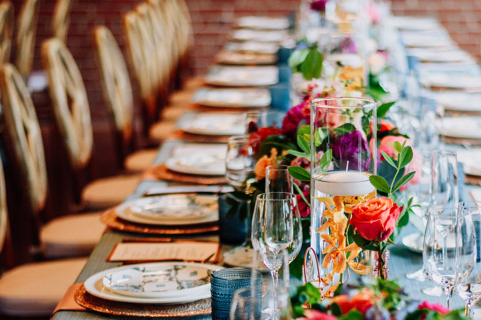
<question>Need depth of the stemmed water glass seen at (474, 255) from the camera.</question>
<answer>Its depth is about 2.38 meters.</answer>
